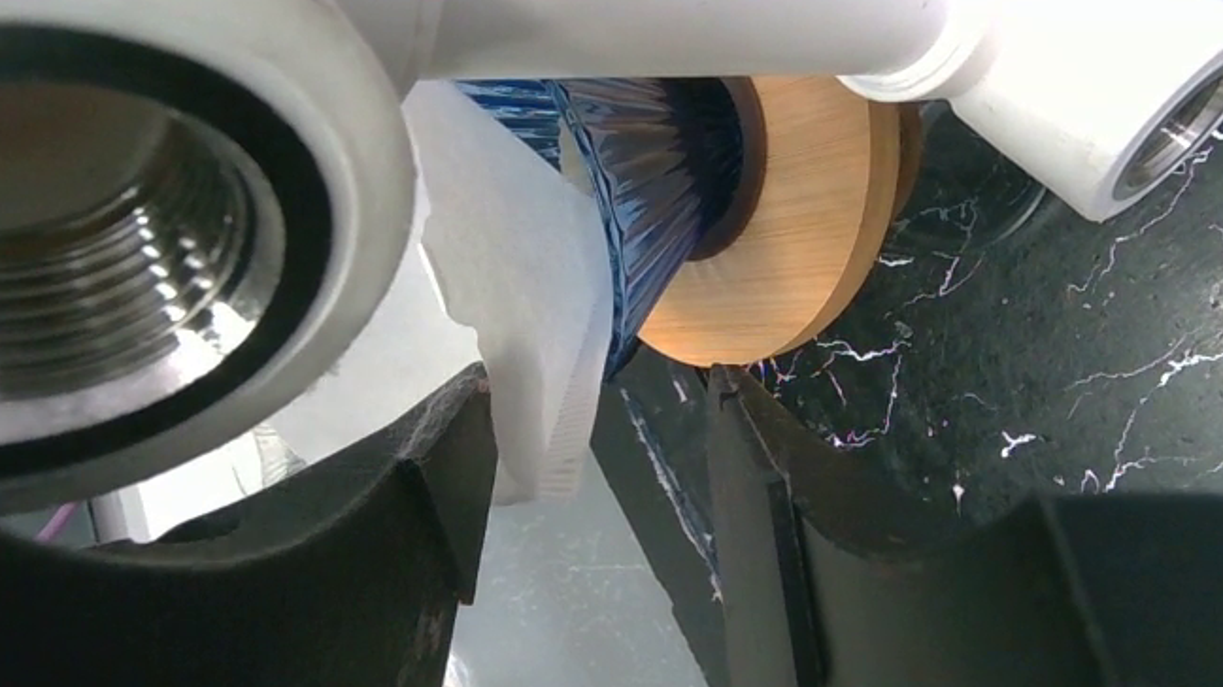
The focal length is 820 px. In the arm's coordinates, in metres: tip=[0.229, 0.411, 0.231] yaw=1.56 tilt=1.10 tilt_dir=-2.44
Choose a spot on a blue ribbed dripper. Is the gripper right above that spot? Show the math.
Blue ribbed dripper: pixel (653, 127)
Going straight down, the gripper lands at: (1096, 278)
Offset right in the image: about -0.026 m
Offset up in the image: about 0.047 m
Image right, in the arm's axes = (cos(yaw), sin(yaw)) = (cos(1.56), sin(1.56)) = (0.011, 1.000)
Image up, in the arm's axes = (-sin(yaw), cos(yaw)) = (-1.000, 0.011)
Move = offset right * image right + offset up * image up = -0.026 * (0.011, 1.000) + 0.047 * (-1.000, 0.011) = (-0.047, -0.025) m
Target = tip + move = (0.229, 0.411) + (-0.047, -0.025) = (0.182, 0.386) m
Distance to move = sqrt((-0.047)^2 + (-0.025)^2) = 0.053 m
Lined up (within 0.02 m)? 0.053 >= 0.02, so no
